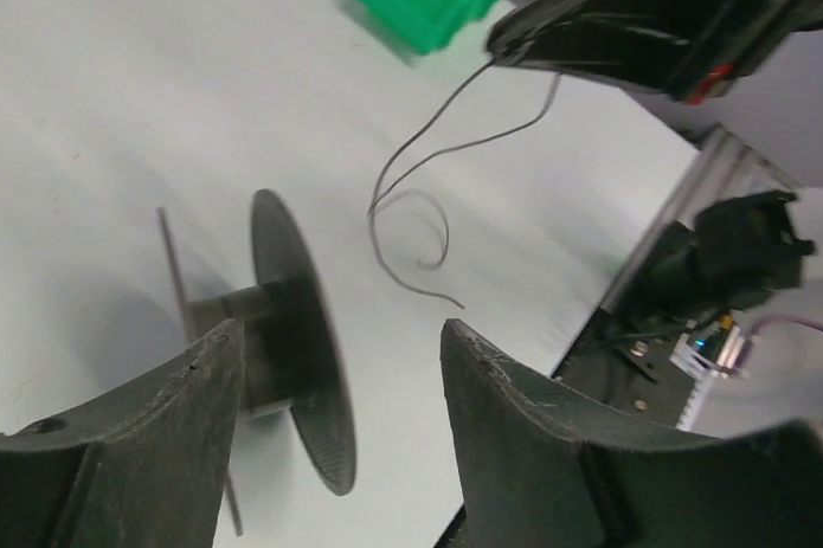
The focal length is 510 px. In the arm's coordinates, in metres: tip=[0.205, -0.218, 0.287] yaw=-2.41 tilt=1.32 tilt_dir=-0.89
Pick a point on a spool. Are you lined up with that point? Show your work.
Spool: at (294, 379)
Spot straight below the gripper: (273, 440)
Gap right in the picture ≈ 0.002 m
Gap up in the picture ≈ 0.019 m
Picture right, in the arm's axes = (cos(yaw), sin(yaw)) = (cos(-2.41), sin(-2.41)) = (-0.744, -0.668)
Picture up, in the arm's axes = (-sin(yaw), cos(yaw)) = (0.668, -0.744)
Move = gap right × picture right + gap up × picture up = 0.002 × (-0.744, -0.668) + 0.019 × (0.668, -0.744) = (0.011, -0.015) m
Target = tip + move = (0.205, -0.218) + (0.011, -0.015) = (0.216, -0.233) m
Length of the move = √(0.011² + (-0.015)²) = 0.019 m
Lined up (within 0.02 m)? 0.019 < 0.02, so yes
